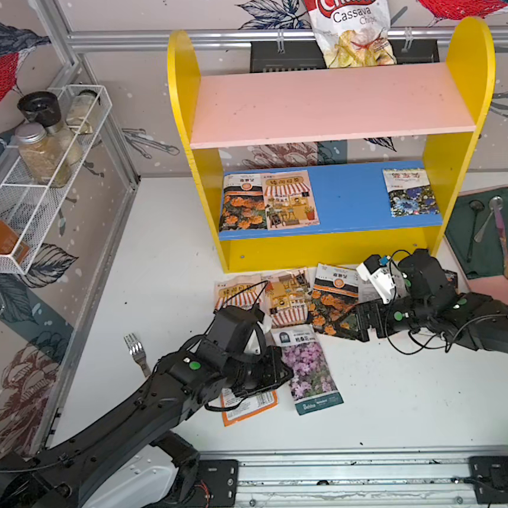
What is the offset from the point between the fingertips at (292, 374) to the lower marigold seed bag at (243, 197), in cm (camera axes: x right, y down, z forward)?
-12.1, -34.2, 17.3
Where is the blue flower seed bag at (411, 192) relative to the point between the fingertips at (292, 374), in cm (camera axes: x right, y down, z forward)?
26.5, -35.2, 17.9
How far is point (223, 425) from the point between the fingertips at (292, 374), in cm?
16.0
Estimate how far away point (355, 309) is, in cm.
75.6
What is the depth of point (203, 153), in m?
0.73
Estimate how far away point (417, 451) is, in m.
0.80
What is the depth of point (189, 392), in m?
0.57
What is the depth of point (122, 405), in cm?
52.7
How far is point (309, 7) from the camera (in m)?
0.85
